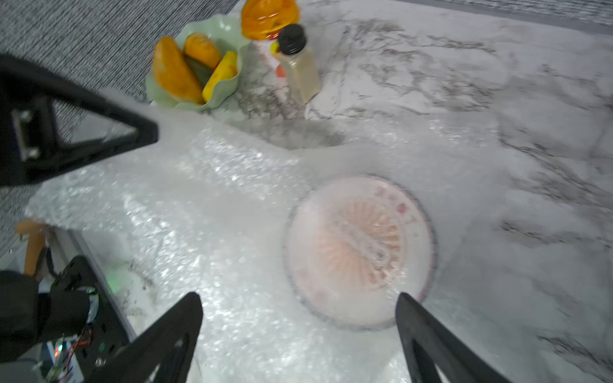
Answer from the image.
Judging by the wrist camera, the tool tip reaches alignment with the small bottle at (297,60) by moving up.
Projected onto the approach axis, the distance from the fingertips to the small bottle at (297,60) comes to 0.30 m.
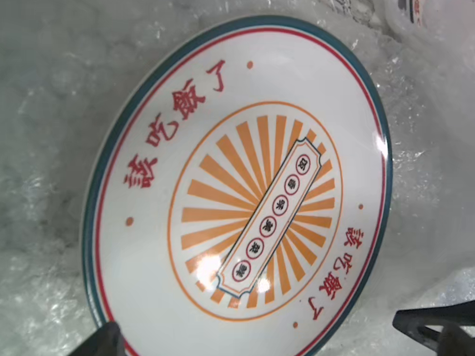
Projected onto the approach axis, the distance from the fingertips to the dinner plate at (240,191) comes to 0.07 m.
